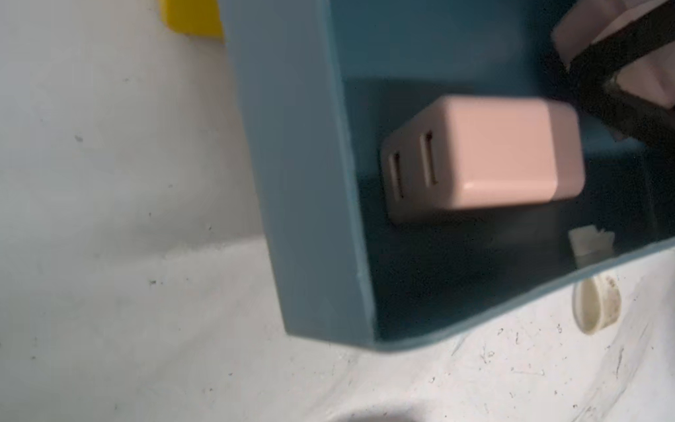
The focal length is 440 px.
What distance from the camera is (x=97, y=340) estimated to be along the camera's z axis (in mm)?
163

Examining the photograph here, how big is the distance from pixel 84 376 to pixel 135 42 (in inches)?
4.62

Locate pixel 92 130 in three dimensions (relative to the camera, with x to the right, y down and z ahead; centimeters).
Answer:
(-8.5, -2.5, 18.0)

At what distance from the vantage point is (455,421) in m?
0.208

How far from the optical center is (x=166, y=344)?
17.0 centimetres

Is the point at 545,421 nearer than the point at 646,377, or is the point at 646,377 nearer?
the point at 545,421

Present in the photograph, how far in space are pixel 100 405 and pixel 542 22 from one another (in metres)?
0.205

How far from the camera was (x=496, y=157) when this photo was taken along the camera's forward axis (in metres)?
0.111

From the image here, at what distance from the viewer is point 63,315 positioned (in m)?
0.162

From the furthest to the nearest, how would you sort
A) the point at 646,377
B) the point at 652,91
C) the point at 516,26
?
the point at 646,377, the point at 516,26, the point at 652,91

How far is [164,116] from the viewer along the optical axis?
19.0 centimetres

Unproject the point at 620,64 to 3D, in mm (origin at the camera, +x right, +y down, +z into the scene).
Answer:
(98, -47, 146)

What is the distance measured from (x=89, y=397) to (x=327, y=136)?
13.4 centimetres

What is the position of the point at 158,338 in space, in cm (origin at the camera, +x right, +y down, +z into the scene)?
(-6.4, 4.4, 17.0)

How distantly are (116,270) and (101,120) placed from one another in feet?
0.171

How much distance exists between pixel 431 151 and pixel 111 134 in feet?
0.407

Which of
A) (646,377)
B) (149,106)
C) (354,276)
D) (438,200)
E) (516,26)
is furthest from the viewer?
(646,377)

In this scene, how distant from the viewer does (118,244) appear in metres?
0.173

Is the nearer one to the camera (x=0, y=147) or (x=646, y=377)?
(x=0, y=147)

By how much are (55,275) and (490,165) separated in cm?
14.6

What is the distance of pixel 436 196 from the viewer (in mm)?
113

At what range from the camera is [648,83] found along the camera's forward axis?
0.460ft

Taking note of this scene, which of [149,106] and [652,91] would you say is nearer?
[652,91]
